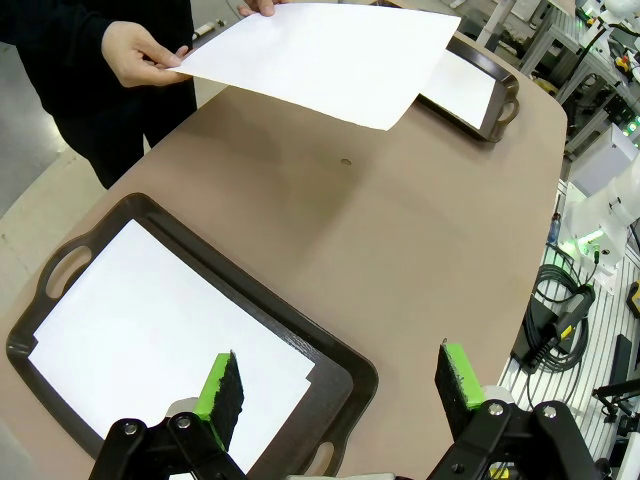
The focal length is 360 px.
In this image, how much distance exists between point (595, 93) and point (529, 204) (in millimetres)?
2055

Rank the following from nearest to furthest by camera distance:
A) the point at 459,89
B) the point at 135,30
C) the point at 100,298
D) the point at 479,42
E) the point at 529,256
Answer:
1. the point at 135,30
2. the point at 100,298
3. the point at 529,256
4. the point at 459,89
5. the point at 479,42

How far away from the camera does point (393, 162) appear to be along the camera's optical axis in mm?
548

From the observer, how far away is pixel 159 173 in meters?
0.465

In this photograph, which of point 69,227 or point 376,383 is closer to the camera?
point 376,383

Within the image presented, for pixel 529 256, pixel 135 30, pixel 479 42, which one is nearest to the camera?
pixel 135 30

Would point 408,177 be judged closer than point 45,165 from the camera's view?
Yes

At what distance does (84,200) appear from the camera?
1.263 metres

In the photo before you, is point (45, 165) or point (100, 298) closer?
point (100, 298)

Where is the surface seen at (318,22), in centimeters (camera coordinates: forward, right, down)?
(33.5, -0.6, -25.4)

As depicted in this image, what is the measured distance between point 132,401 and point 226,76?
0.367 metres

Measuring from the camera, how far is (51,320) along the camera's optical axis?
36.0 cm

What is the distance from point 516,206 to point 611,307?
0.517 m

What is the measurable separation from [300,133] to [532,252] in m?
0.433

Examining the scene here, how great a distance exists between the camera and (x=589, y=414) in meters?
0.631

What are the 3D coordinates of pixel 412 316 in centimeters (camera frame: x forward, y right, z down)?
(46.0, 11.6, 7.8)

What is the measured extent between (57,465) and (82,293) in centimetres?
22.5

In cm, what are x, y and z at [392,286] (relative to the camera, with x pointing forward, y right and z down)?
(47.1, 9.0, 3.9)

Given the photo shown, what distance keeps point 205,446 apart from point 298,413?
32.8cm

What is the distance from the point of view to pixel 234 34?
0.359 meters

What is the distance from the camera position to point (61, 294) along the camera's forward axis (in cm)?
37.4

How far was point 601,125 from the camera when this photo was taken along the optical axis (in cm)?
173.4

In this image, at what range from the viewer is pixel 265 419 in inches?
14.84
